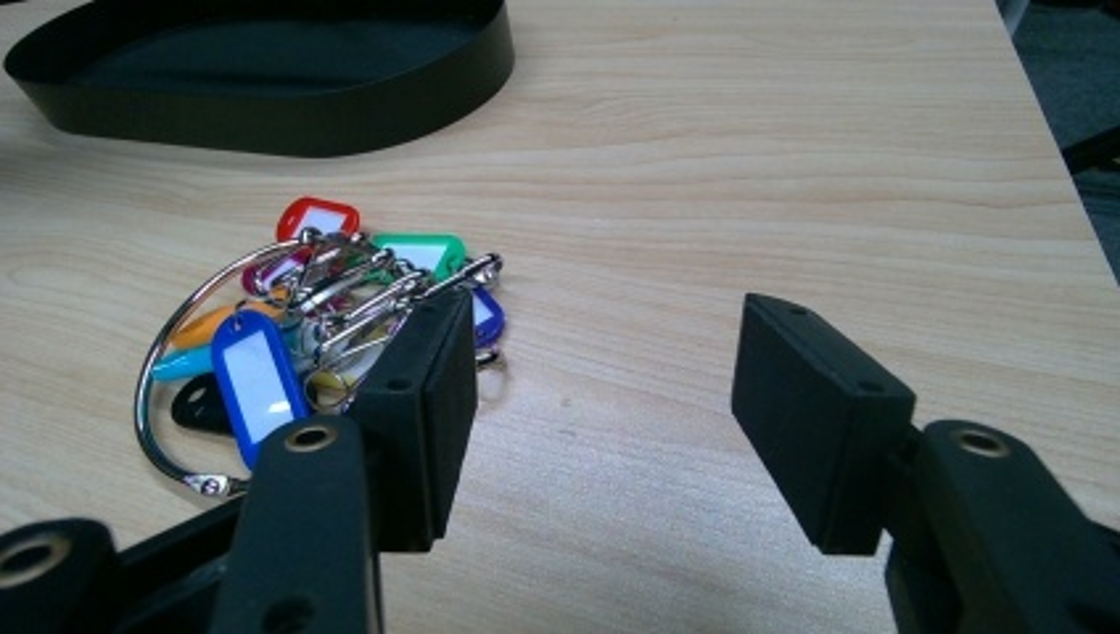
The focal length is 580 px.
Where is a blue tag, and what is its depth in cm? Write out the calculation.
Location: (257, 381)
Edges: (222, 397), (294, 372)
Apparent size = √((294 − 222)² + (397 − 372)²) = 76 px
True size ≈ 2.1 cm
Depth = focal length × true size ÷ apparent size = 580 × 2.1 ÷ 76 = 16.0 cm
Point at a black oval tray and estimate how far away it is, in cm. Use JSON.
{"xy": [286, 77], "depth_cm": 32.3}
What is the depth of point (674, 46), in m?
0.29
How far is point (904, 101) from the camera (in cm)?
23.7
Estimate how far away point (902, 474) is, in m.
0.07
